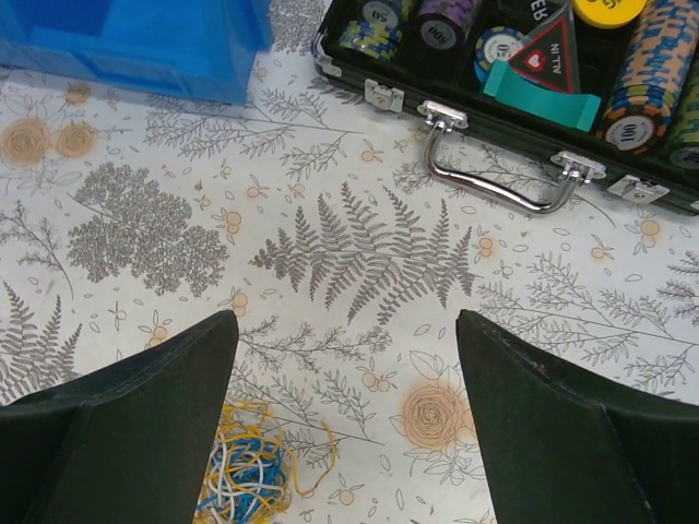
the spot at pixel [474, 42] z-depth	30 centimeters
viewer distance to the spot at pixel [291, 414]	29 centimeters
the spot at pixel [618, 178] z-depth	28 centimeters
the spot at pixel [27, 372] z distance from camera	30 centimeters
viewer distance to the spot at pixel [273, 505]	28 centimeters
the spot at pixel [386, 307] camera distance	30 centimeters
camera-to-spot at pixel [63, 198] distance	32 centimeters
